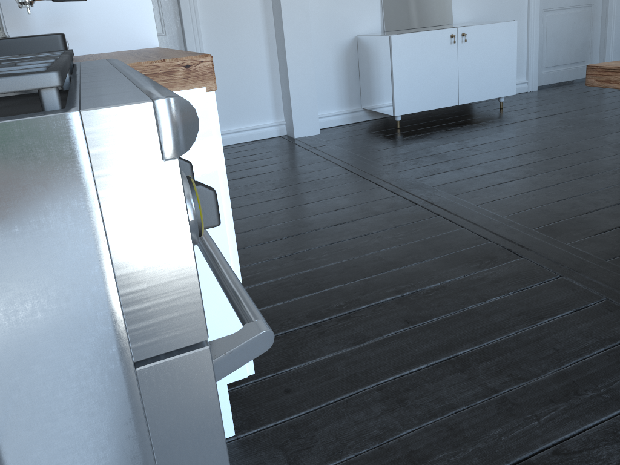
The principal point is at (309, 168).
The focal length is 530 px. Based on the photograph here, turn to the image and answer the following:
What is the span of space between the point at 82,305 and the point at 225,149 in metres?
3.78

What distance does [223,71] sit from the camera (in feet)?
13.5

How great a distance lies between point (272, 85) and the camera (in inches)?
169

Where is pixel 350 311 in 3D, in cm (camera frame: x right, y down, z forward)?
(13, 46, 173)

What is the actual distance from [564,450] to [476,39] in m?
3.63

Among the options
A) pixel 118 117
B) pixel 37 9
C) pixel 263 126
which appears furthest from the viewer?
pixel 263 126

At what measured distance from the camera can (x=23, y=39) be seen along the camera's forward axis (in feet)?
4.22

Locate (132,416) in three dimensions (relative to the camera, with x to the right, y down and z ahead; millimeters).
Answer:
(-127, 178, 383)

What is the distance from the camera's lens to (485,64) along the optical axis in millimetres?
4358

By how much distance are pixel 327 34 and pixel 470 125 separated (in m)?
1.35

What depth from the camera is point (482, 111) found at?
459cm

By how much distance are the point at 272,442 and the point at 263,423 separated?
66 millimetres

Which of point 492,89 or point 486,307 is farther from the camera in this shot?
point 492,89

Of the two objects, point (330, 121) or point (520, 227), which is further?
point (330, 121)

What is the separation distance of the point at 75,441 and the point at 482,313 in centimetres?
148

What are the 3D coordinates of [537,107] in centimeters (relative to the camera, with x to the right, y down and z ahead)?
(194, -52, 454)

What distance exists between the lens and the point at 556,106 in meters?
4.52

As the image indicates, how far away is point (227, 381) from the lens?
1.22 m

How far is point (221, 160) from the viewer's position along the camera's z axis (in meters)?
1.10

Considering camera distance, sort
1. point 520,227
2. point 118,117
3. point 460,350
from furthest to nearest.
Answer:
point 520,227, point 460,350, point 118,117

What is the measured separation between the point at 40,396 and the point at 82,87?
0.25 meters

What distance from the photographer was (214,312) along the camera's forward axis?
1.17m
